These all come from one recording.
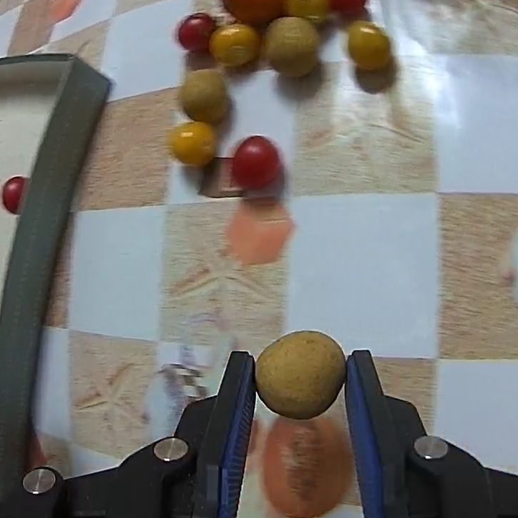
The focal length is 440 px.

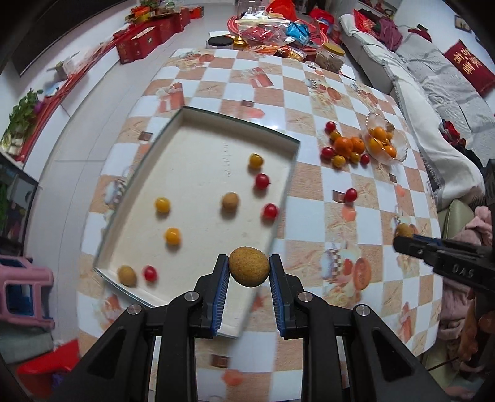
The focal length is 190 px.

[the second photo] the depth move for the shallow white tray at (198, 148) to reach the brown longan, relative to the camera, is closer
